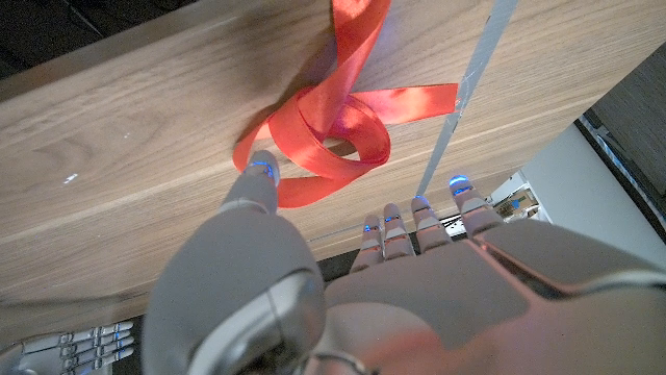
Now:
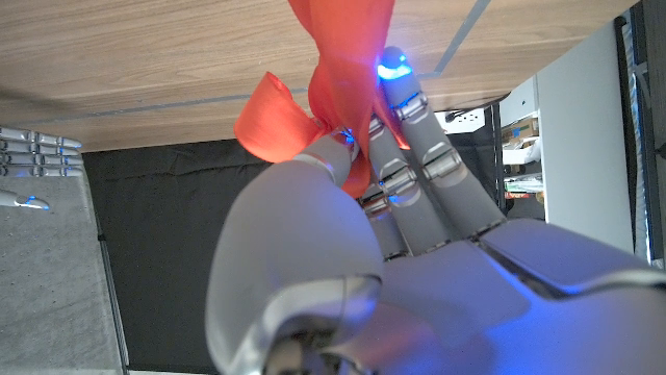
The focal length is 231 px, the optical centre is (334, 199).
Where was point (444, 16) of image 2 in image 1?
[404, 185]
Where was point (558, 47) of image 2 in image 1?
[506, 172]
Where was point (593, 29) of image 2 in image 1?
[527, 160]
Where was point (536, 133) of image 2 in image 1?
[535, 202]
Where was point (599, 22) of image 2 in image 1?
[528, 156]
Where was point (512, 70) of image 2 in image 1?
[478, 190]
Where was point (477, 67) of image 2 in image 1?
[446, 196]
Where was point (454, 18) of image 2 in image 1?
[412, 184]
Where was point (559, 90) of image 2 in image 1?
[538, 162]
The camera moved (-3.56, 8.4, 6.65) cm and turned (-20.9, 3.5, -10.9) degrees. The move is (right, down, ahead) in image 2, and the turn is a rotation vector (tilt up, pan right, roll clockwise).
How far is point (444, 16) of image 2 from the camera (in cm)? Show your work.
In image 1: (404, 185)
Lens distortion: small, but non-square pixels can throw off triangulation
Estimated depth ≈ 31.1 cm
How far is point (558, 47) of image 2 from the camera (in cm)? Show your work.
In image 1: (506, 172)
Lens distortion: small, but non-square pixels can throw off triangulation
Estimated depth ≈ 40.0 cm
